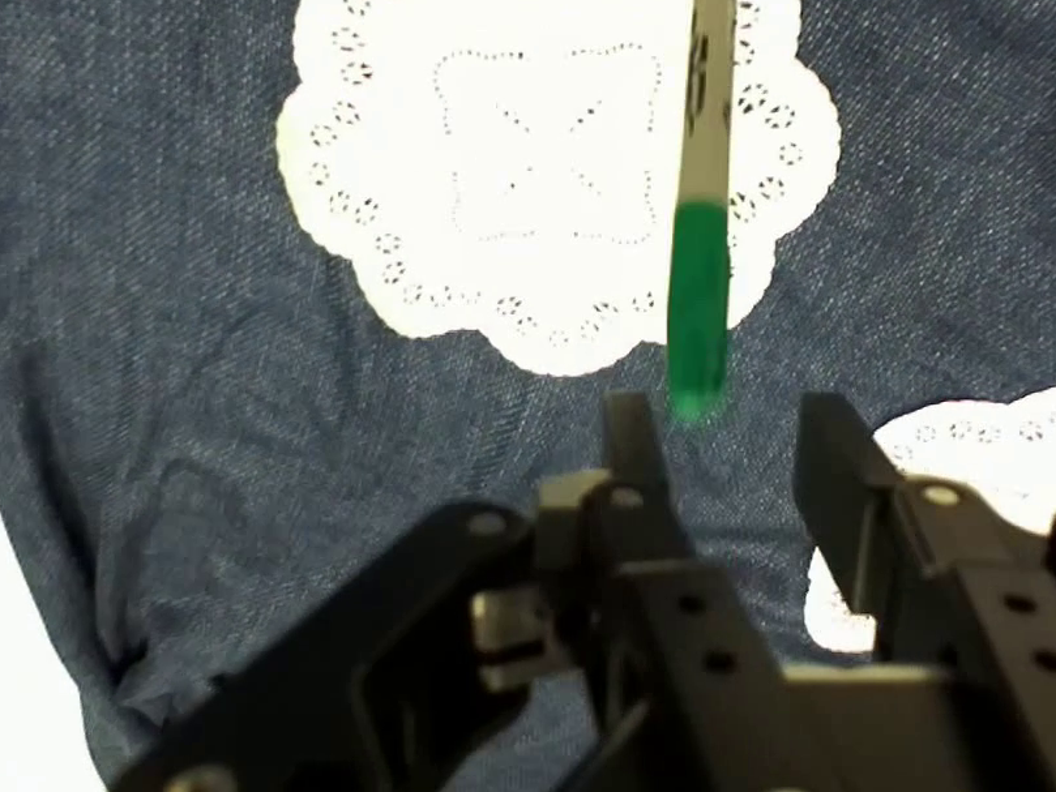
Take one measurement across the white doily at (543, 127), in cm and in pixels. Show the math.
Physical span: about 25.7 cm
Edges: (276, 127), (839, 127)
Span in pixels = 839 - 276 = 563 px
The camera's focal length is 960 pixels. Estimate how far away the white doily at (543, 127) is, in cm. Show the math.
Depth = focal length * physical span / span in pixels = 960 * 25.7 / 563 = 43.8 cm
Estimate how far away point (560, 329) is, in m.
0.50
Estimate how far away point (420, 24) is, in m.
0.41
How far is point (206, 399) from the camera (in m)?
0.55
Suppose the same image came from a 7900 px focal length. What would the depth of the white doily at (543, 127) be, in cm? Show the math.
Depth = focal length * physical span / span in pixels = 7900 * 25.7 / 563 = 360.6 cm
